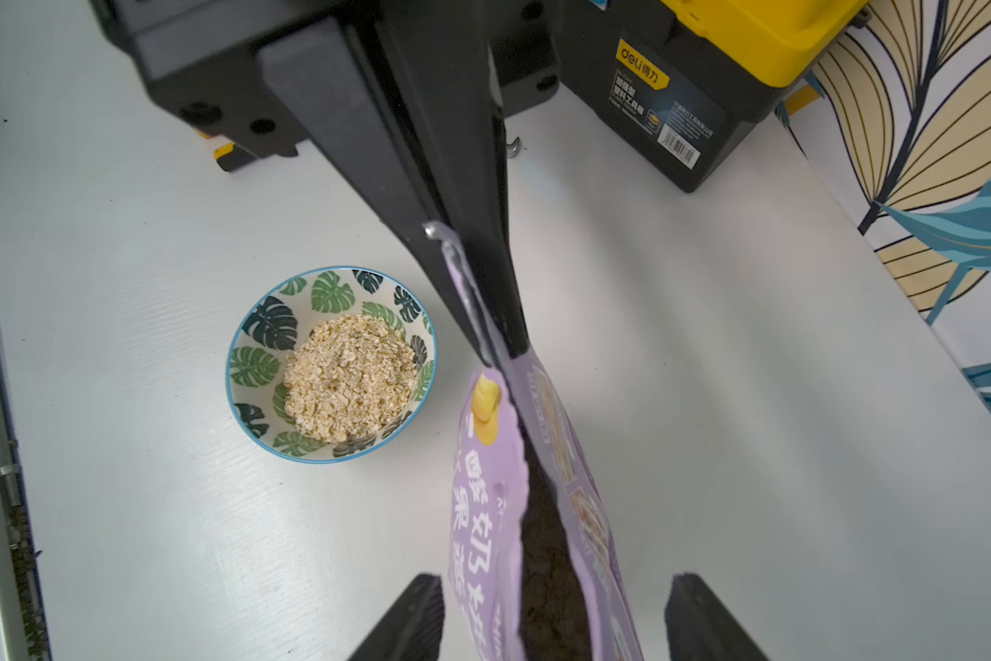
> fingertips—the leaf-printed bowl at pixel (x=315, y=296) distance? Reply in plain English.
26.4 cm away.
